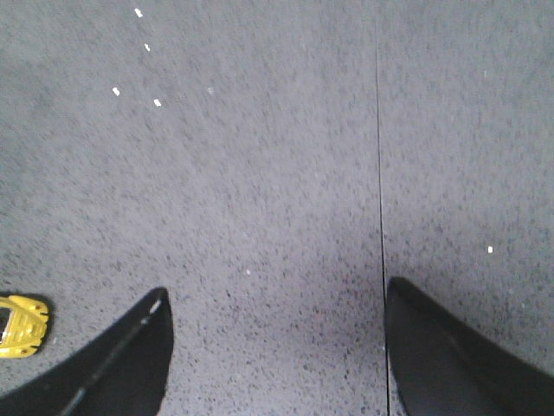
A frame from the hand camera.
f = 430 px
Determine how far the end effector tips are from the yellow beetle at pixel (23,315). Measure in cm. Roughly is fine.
Approximately 30 centimeters.
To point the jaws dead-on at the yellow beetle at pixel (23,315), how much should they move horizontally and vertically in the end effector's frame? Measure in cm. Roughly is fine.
20 centimeters to the left; 13 centimeters down.
